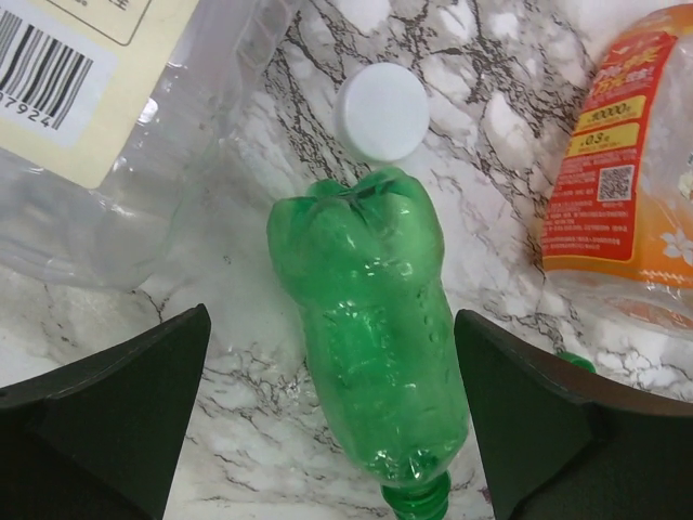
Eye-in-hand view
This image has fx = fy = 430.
To give the white cap at (x=380, y=112) more sideways clearance from the orange bottle at (x=623, y=184), which way should the white cap at (x=380, y=112) be slid in the image, left or right?
left
A point further along the ray from the orange bottle at (x=623, y=184) past the white cap at (x=380, y=112) lies on which side of the white cap at (x=380, y=112), left or right?
left
